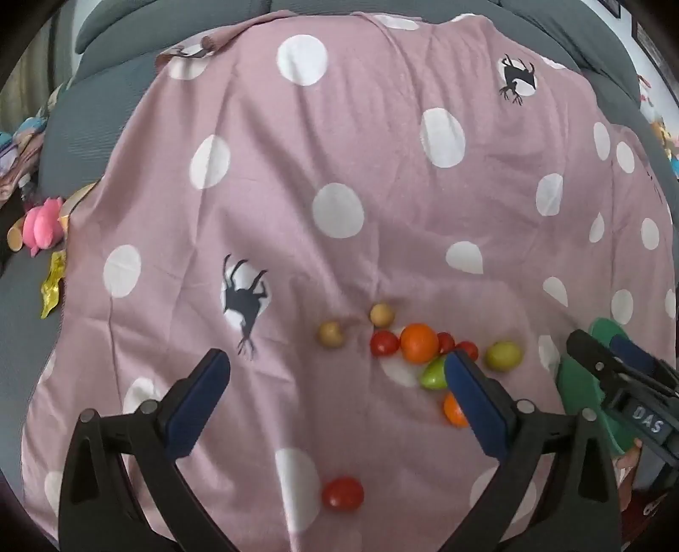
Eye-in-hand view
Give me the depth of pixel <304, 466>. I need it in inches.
6 inches
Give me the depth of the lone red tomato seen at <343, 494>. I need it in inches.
6 inches
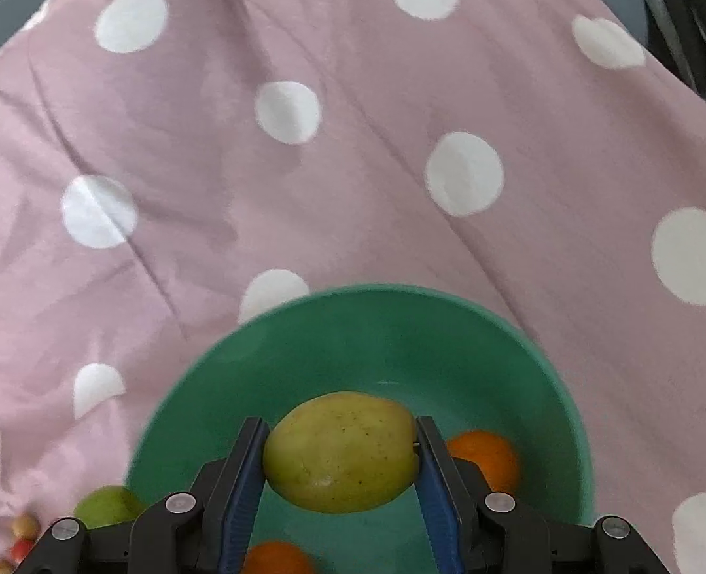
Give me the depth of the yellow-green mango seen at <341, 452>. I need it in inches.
4 inches
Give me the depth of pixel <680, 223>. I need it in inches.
8 inches
